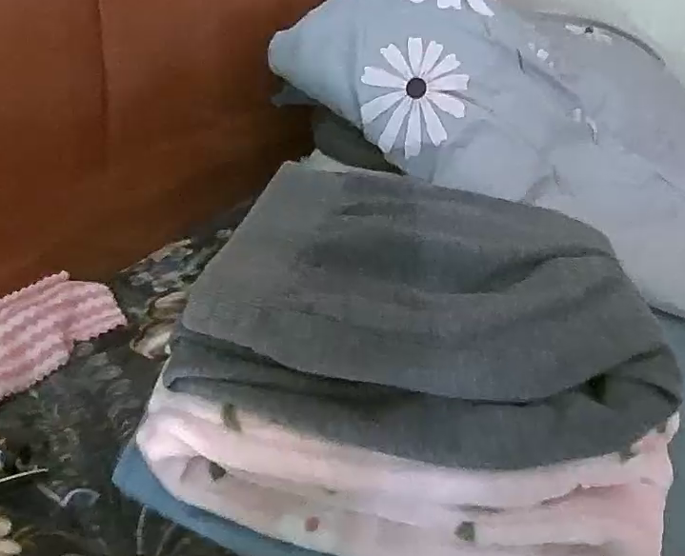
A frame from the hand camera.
(1) Between the surface at [42, 31] and the surface at [42, 474], which is further from where the shot was taken?
Solution: The surface at [42, 31].
(2) Find the depth of the surface at [300, 331]. I need it in m.
Solution: 0.273 m.
(3) What's the distance to the surface at [127, 154] from the camera position? I need it in m.
Solution: 0.628 m.
(4) What is the distance between the camera and the surface at [368, 354]? I need it in m.
Solution: 0.262 m.
(5) Which lies at a shorter distance from the camera: the surface at [479, 241] or the surface at [617, 131]?
Solution: The surface at [479, 241].
